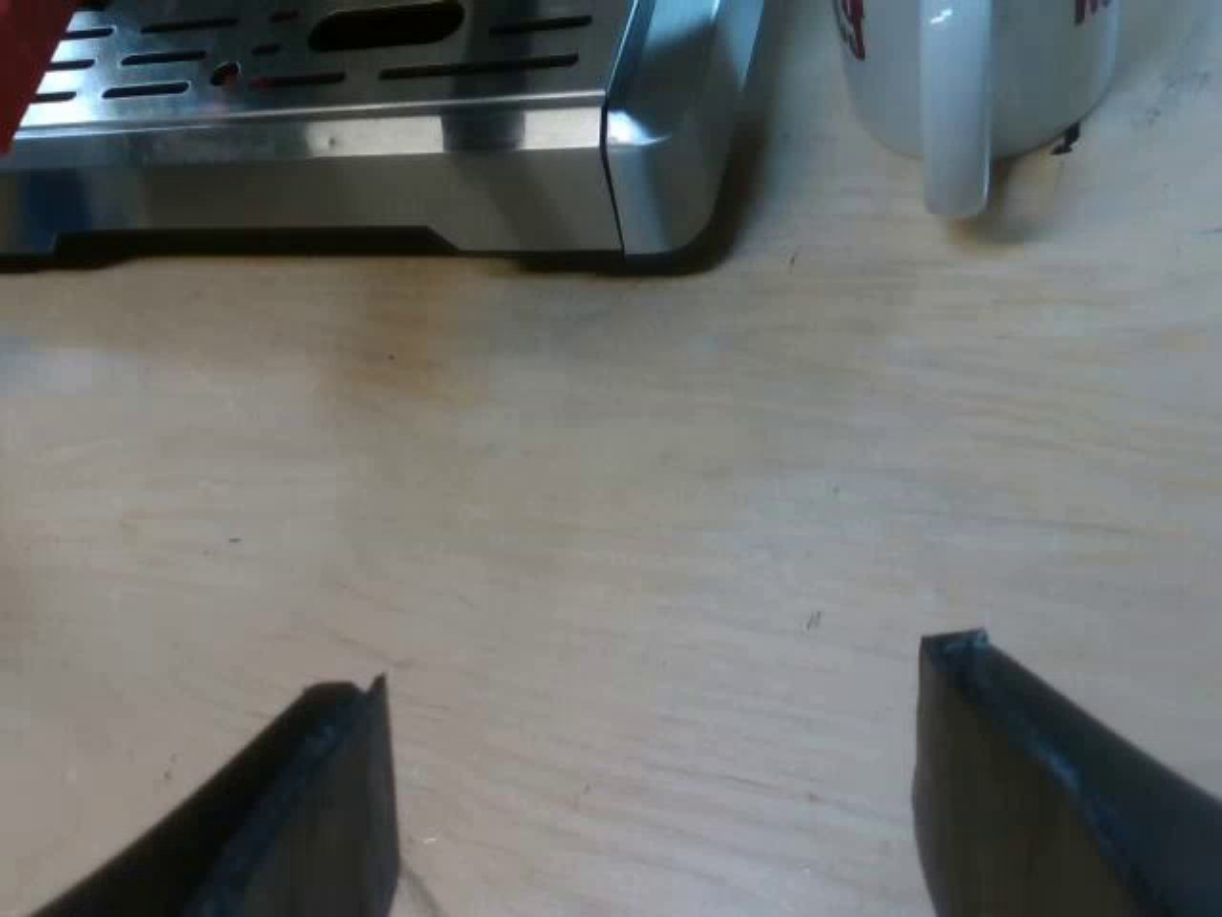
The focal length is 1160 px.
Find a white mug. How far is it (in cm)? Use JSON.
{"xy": [965, 85], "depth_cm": 28.3}
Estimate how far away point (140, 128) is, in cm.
38.5
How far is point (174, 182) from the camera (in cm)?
38.6
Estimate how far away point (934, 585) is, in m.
0.290
